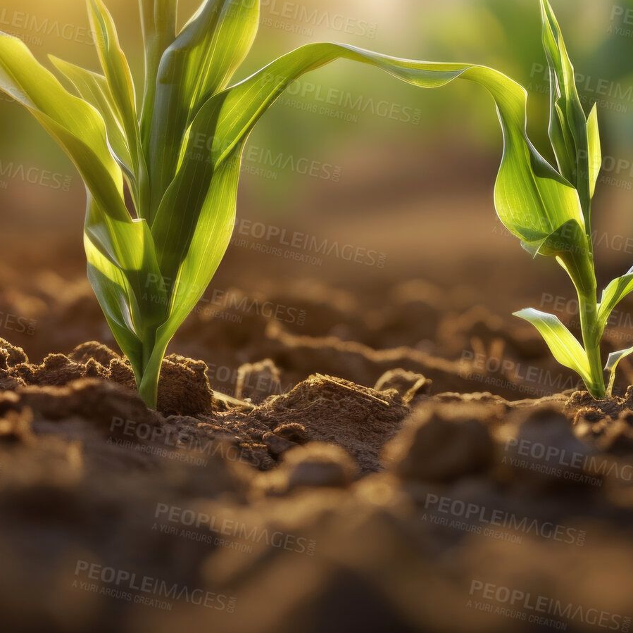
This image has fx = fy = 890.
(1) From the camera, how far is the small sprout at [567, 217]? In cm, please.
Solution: 37.5
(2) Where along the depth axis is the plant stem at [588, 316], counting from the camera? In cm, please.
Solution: 37.2
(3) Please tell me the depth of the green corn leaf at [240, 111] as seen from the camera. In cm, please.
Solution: 34.5
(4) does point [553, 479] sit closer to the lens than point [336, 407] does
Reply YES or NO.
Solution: YES
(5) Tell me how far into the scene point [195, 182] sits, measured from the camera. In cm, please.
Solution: 34.4
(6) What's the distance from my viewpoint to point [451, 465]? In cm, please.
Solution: 25.5
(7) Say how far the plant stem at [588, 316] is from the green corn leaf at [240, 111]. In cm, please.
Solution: 16.7
